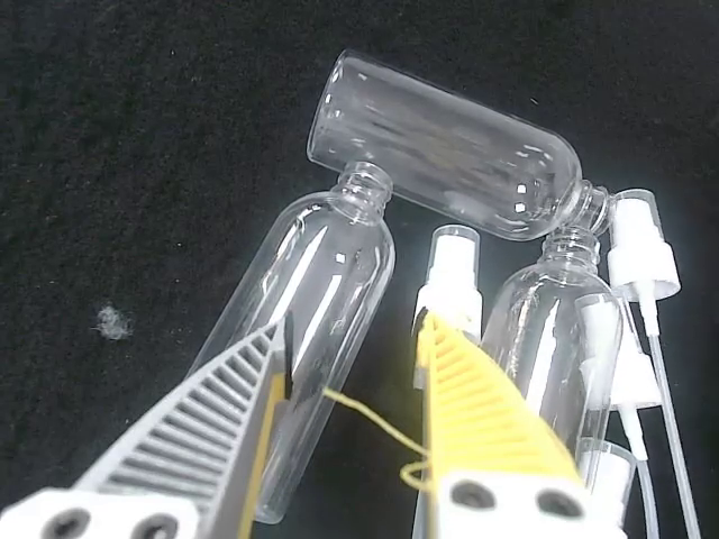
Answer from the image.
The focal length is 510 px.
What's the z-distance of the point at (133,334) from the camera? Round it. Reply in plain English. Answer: About 17 cm.
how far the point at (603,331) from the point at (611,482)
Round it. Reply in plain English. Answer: approx 5 cm
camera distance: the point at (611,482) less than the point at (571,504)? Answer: no
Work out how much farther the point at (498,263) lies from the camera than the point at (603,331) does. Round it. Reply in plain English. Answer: 5 cm more distance.
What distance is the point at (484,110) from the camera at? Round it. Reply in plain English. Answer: Depth: 18 cm.
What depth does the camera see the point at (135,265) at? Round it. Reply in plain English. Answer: Somewhere near 18 cm.
